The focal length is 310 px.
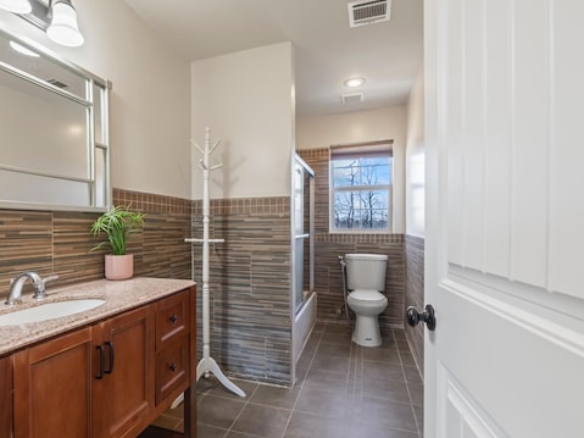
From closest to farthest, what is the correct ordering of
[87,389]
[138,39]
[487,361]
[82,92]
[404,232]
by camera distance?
[487,361]
[87,389]
[82,92]
[138,39]
[404,232]

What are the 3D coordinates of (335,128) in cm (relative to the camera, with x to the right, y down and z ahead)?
(48, -106, 369)

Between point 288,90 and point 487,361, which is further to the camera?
point 288,90

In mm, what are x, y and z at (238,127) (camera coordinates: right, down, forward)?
(-438, -719, 2370)

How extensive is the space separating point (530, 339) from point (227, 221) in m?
2.09

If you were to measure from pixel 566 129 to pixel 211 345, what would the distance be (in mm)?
2461

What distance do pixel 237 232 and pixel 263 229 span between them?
0.73 feet

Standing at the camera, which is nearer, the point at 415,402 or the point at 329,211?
the point at 415,402

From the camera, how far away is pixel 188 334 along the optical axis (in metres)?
1.45

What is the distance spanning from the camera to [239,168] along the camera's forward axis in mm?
2374

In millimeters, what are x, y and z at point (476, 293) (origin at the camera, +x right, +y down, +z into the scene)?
(369, 153, 683)

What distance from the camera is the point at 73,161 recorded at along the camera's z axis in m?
1.39

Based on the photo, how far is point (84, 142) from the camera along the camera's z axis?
1457 millimetres

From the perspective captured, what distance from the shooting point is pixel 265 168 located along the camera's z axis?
2.33m

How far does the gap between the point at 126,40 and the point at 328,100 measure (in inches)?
82.2

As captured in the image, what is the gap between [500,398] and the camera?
1.89 feet

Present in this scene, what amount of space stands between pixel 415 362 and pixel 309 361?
874mm

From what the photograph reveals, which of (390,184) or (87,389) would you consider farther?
(390,184)

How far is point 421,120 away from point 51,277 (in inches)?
105

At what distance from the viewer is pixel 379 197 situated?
3717 millimetres

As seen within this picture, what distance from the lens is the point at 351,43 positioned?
233 cm

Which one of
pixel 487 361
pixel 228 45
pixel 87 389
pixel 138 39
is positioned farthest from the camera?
pixel 228 45

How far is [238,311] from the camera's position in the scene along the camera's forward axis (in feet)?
7.69
